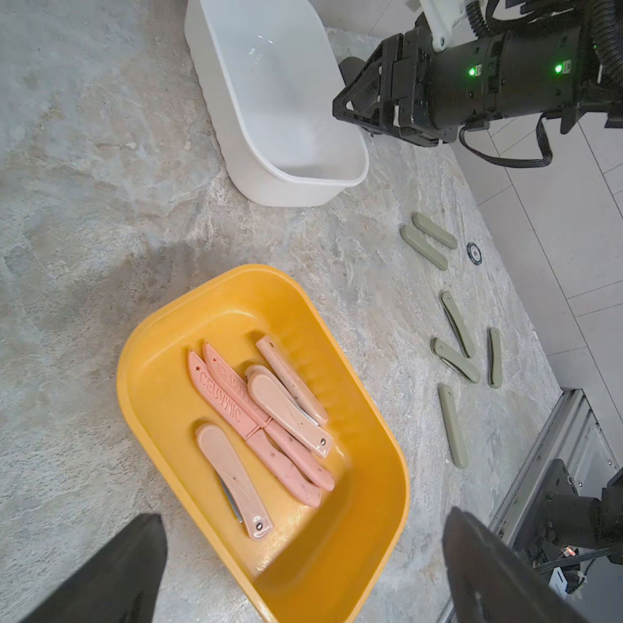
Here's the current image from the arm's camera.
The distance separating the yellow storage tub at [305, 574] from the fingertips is 235 mm.
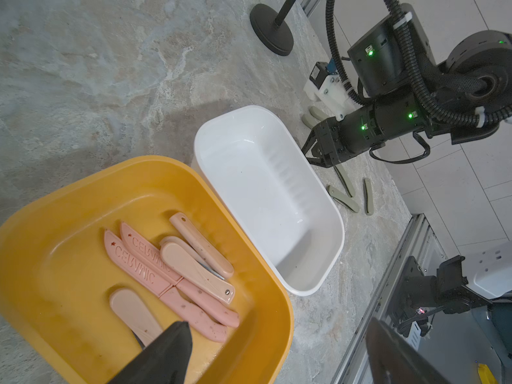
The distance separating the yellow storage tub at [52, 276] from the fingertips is 222 mm.
